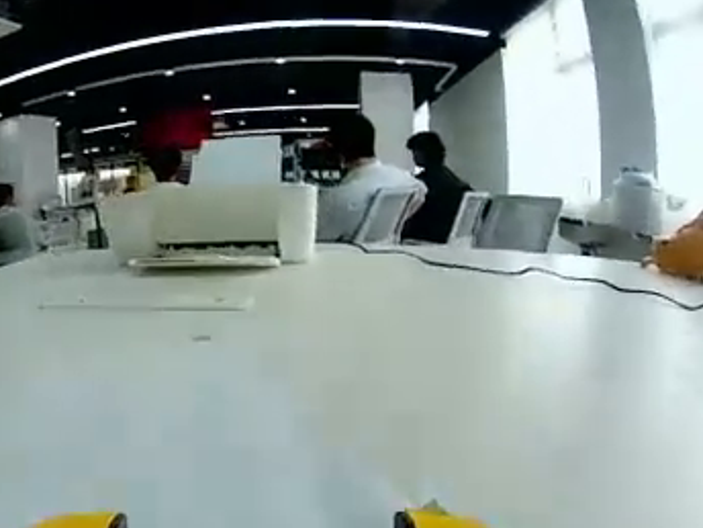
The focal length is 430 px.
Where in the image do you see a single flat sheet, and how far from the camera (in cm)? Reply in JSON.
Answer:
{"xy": [197, 500], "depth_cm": 16.7}

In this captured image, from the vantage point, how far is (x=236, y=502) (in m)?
0.169

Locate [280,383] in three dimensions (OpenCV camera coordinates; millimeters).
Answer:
(-50, 86, 298)

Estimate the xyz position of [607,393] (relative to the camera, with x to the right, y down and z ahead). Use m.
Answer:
(0.209, 0.091, 0.287)

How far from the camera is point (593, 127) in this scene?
265.0 centimetres

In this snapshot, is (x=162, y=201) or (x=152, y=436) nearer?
(x=152, y=436)

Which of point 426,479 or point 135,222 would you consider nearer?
point 426,479

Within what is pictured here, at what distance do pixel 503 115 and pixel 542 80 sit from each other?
0.896 metres

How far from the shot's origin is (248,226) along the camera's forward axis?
2.620 ft

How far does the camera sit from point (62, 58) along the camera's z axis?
134.51 inches

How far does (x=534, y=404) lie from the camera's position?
27.5 cm

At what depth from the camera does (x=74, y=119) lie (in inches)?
191.36

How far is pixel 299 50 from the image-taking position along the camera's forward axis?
4.849 meters

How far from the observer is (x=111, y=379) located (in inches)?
11.21

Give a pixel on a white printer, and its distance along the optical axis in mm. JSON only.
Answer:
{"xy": [227, 222], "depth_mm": 788}

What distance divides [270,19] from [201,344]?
13.525 feet

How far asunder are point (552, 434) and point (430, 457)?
88mm

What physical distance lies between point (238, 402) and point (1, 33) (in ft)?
12.554

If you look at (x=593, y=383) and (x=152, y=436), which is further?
(x=593, y=383)

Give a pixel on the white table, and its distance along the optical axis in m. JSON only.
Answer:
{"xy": [585, 418], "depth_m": 0.252}
